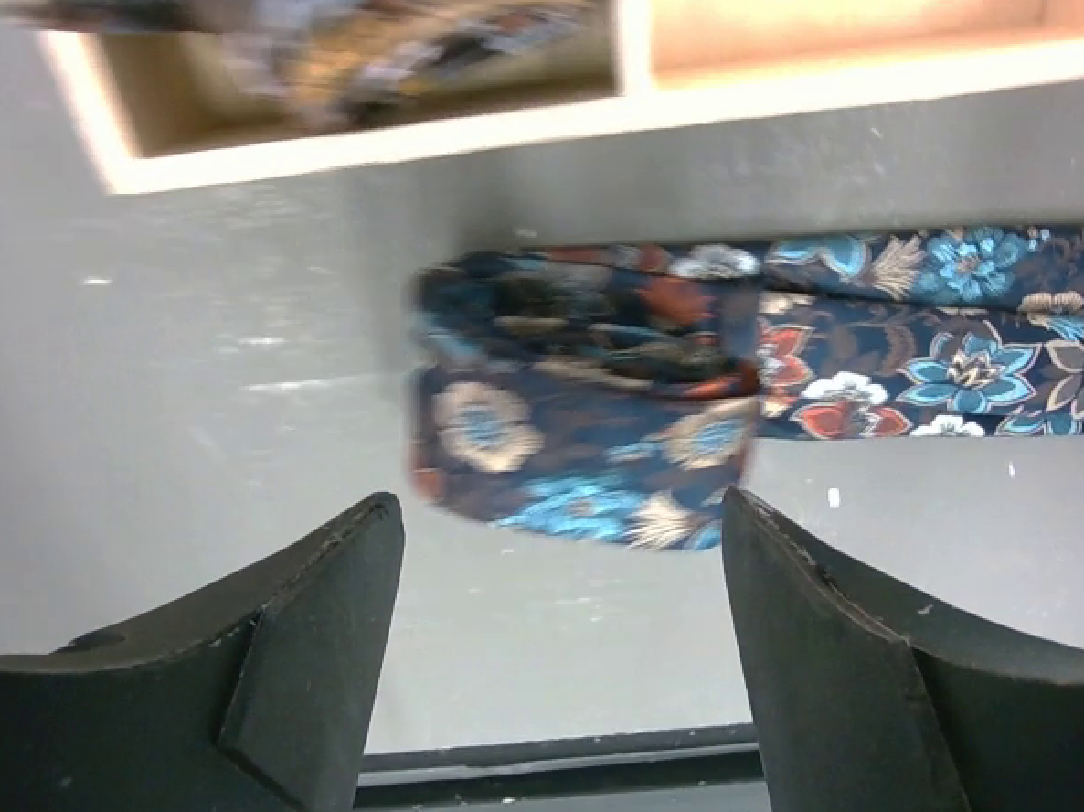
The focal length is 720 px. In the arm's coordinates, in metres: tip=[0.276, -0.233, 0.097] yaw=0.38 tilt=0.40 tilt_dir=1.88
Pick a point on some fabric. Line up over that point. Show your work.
Fabric: at (587, 381)
Where the gripper would land: (556, 443)
Offset right in the image ~ 0.007 m
Offset up in the image ~ 0.015 m
Image right, in the arm's axes = (cos(yaw), sin(yaw)) = (cos(0.38), sin(0.38)) = (0.929, 0.371)
Image up, in the arm's axes = (-sin(yaw), cos(yaw)) = (-0.371, 0.929)
Move = offset right * image right + offset up * image up = 0.007 * (0.929, 0.371) + 0.015 * (-0.371, 0.929) = (0.001, 0.017) m
Goal = tip + move = (0.276, -0.233) + (0.001, 0.017) = (0.277, -0.216) m
Length of the move = sqrt(0.001**2 + 0.017**2) = 0.017 m
Already lined up (within 0.02 m)? 0.017 < 0.02, so yes
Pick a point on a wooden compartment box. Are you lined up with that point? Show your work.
Wooden compartment box: at (688, 48)
Where the gripper would land: (556, 443)
Offset right in the image ~ 0.036 m
Offset up in the image ~ 0.085 m
Image right, in the arm's axes = (cos(yaw), sin(yaw)) = (cos(0.38), sin(0.38)) = (0.929, 0.371)
Image up, in the arm's axes = (-sin(yaw), cos(yaw)) = (-0.371, 0.929)
Move = offset right * image right + offset up * image up = 0.036 * (0.929, 0.371) + 0.085 * (-0.371, 0.929) = (0.002, 0.092) m
Goal = tip + move = (0.276, -0.233) + (0.002, 0.092) = (0.278, -0.141) m
Length of the move = sqrt(0.002**2 + 0.092**2) = 0.092 m
Lined up (within 0.02 m)? 0.092 >= 0.02, so no
